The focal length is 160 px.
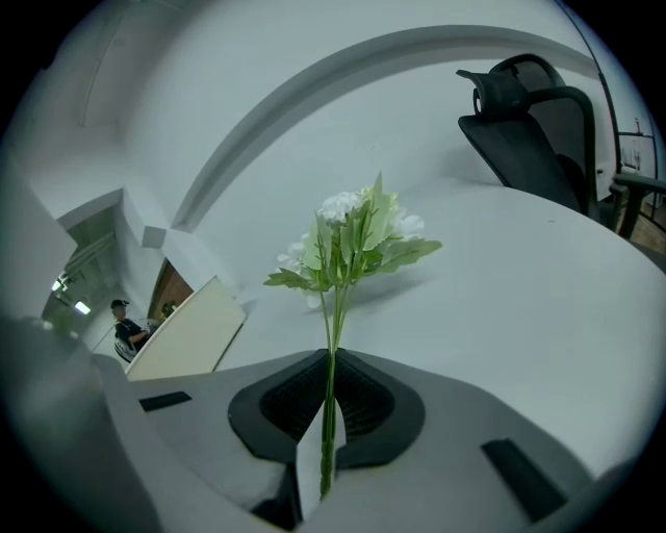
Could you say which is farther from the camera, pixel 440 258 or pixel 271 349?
pixel 271 349

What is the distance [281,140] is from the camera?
713 mm

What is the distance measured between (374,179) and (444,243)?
69.7cm

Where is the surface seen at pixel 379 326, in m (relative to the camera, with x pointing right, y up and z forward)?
(0.056, -0.066, 0.173)

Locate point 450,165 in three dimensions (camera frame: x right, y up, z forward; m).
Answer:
(0.632, 0.558, 0.628)

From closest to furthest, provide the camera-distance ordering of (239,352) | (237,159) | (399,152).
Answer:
(239,352) → (399,152) → (237,159)

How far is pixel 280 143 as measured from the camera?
72.3 cm

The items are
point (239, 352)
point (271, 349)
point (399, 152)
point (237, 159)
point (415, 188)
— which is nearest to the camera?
point (271, 349)

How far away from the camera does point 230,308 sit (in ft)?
1.162

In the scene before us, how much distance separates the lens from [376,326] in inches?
6.91

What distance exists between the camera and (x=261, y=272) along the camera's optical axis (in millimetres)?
1247

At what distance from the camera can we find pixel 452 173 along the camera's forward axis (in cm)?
64.7

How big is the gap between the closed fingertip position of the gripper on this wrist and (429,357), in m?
0.096

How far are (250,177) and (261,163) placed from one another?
12.0cm

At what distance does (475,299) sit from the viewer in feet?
0.418

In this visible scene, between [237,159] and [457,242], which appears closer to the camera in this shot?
[457,242]

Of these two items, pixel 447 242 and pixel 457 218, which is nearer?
pixel 447 242

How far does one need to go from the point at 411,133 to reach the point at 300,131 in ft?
1.907

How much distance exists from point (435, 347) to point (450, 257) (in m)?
0.136

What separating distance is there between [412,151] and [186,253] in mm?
1802

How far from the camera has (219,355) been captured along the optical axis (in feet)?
0.920

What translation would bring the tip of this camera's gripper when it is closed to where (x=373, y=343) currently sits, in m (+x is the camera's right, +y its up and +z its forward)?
(0.052, -0.027, 0.053)

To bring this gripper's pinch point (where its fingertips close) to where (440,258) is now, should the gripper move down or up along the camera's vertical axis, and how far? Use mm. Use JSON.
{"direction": "up", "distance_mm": 69}

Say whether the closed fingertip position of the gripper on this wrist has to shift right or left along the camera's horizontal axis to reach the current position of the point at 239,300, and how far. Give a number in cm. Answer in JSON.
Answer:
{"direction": "left", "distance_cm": 36.0}

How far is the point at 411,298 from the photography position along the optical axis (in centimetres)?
17.9

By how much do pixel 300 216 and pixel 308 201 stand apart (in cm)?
10.7

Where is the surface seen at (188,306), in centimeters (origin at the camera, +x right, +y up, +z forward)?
(-29.6, -7.7, 25.6)
